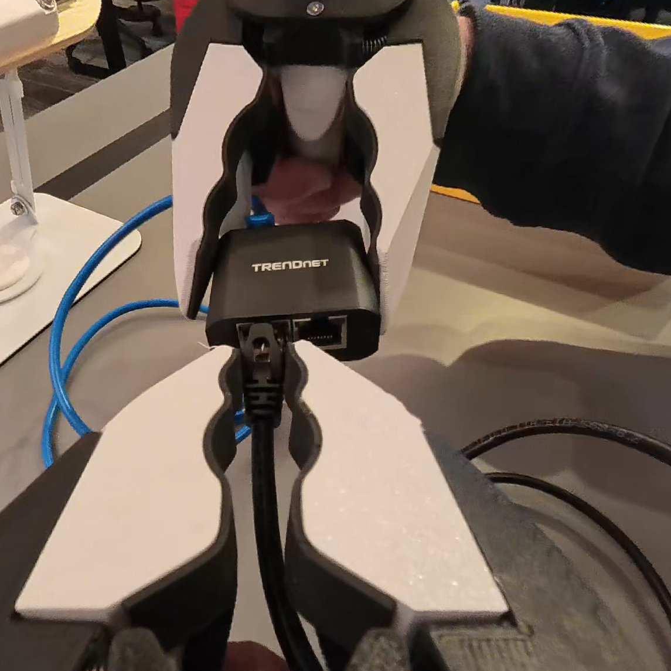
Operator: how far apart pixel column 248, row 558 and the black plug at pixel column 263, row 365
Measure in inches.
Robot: It comes to 6 in.
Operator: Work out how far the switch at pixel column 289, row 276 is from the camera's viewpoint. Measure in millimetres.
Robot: Estimated at 152 mm.
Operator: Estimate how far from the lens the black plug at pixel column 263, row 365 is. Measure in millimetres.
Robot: It's 132 mm away.
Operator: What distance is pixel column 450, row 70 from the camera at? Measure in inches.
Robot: The camera is 7 in from pixel column 450, row 70.
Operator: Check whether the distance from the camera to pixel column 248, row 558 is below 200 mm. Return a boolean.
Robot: false
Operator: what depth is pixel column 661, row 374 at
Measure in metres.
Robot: Roughly 0.37 m from the viewpoint.
